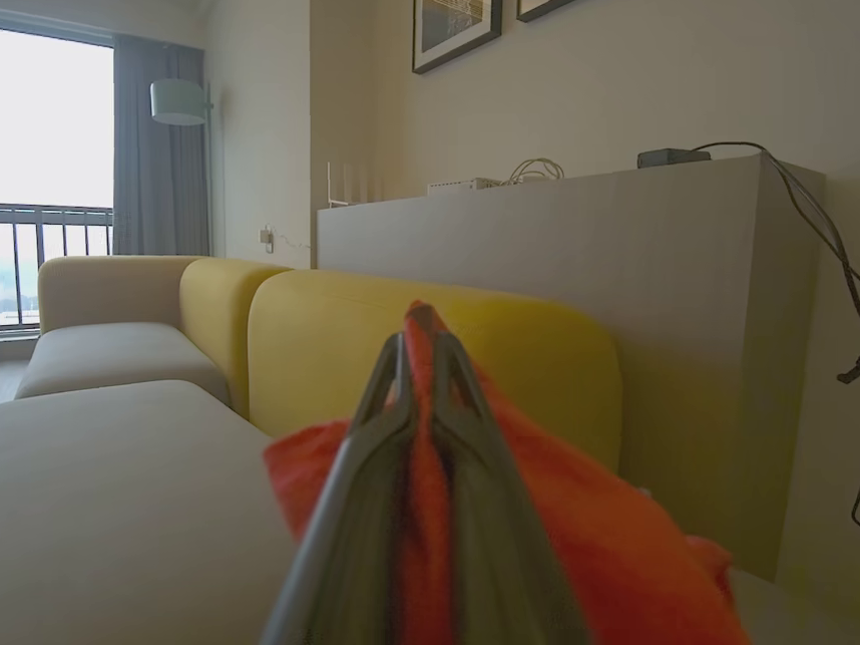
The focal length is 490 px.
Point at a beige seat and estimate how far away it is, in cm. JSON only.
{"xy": [96, 355], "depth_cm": 159.0}
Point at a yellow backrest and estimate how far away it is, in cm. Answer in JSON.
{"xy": [324, 312], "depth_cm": 102.0}
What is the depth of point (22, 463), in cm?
83.9
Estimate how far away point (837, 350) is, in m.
0.672
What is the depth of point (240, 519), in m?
0.704
